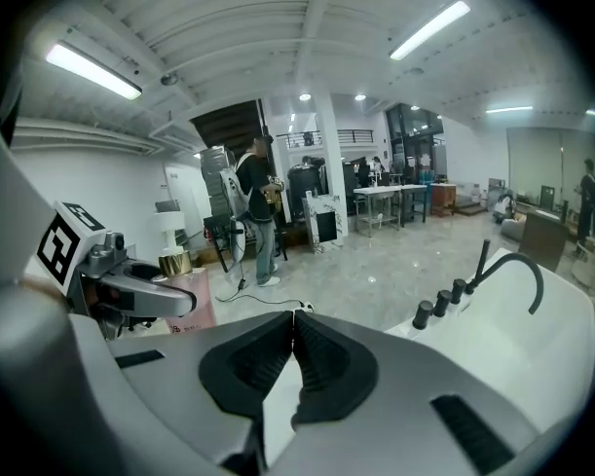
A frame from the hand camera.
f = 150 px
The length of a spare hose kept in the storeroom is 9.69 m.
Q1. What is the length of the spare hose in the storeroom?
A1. 9.69 m

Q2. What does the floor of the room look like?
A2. Shiny, pale grey and tile-like

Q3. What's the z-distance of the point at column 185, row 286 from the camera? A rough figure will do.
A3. 13 cm

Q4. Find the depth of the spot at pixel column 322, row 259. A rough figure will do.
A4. 199 cm

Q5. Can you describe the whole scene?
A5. A wide fisheye view looks past a gripper's dark jaws into a large, bright indoor space with several people in it. A white bathtub with black fixtures is on the right, and another gripper with black-and-white square markers is on the left. Tables and a person wearing a backpack-like device are farther back.

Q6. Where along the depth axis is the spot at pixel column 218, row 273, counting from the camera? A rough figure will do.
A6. 213 cm

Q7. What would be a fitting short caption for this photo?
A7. Robot gripper in a bright showroom-like room

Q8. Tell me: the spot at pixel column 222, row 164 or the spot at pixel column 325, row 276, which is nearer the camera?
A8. the spot at pixel column 325, row 276

